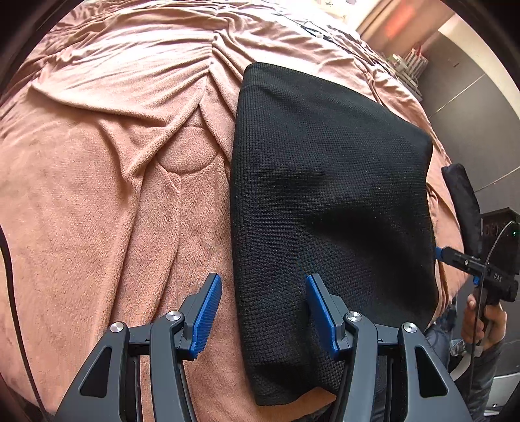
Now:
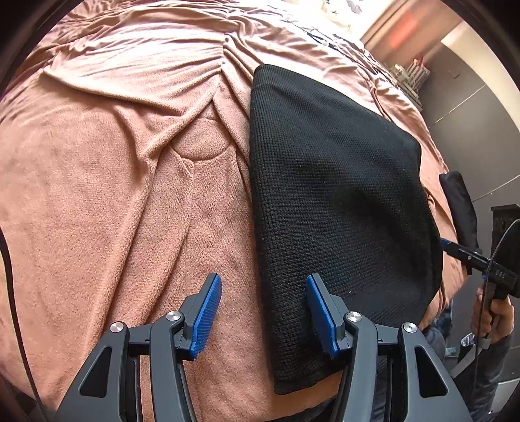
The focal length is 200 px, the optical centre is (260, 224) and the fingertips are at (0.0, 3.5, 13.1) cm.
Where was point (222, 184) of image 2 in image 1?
[211, 198]
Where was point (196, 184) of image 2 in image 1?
[184, 200]
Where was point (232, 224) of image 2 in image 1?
[222, 240]
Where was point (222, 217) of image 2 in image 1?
[212, 234]
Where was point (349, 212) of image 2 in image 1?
[340, 221]
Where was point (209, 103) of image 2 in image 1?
[195, 109]
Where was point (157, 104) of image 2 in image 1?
[141, 115]
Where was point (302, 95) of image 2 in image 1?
[292, 94]
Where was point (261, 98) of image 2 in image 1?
[248, 101]
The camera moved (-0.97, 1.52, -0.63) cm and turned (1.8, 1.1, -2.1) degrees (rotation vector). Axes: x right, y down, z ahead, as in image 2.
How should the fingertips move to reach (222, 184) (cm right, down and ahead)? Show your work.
Match in image 1: (211, 198)
Lens distortion: small
With the camera's turn undone = (211, 198) rotated by (-1.8, -1.1, 2.1) degrees = (208, 202)
Parallax in y = 202 - 184 = 18 px
Pixels from centre = 202 - 224 = -22 px
Depth = (focal length × move down - pixels from centre × move ahead) / parallax = (200 × 1.52 - (-22) × (-0.63)) / 18 = (304 - 13.86) / 18 = 290.14 / 18 = 16.1 cm
Right of the camera = (x - centre x) × depth / focal length = (222 - 260) × 16.1 / 200 = -3.1 cm
Down from the camera = (y - centre y) × depth / focal length = (184 - 224) × 16.1 / 200 = -3.2 cm
From the fingertips = (right, down, depth) - fingertips = (-3.1, -3.2, 16.1) - (0.0, 3.5, 13.1) = (-3.1, -6.7, 3.0) cm
If I closed now, would that point be between the fingertips? no
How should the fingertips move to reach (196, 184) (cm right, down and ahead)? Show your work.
Match in image 1: (184, 200)
Lens distortion: too large to triangulate
Estimated depth ≈ 14.8 cm
Right of the camera ≈ -5.0 cm
Down from the camera ≈ -3.2 cm
From the fingertips = (right, down, depth) - fingertips = (-5.0, -3.2, 14.8) - (0.0, 3.5, 13.1) = (-5.0, -6.7, 1.7) cm
If I closed now, would that point be between the fingertips? no
